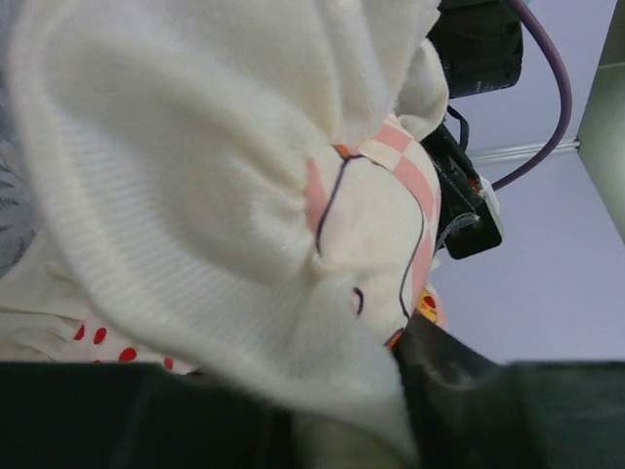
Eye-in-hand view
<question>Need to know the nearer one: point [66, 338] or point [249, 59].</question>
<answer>point [249, 59]</answer>
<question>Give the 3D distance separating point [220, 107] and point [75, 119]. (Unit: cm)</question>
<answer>2.4</answer>
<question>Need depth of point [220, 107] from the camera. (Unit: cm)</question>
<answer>8.1</answer>
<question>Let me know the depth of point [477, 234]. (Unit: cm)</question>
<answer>29.7</answer>
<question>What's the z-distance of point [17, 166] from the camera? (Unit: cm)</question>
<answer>53.1</answer>
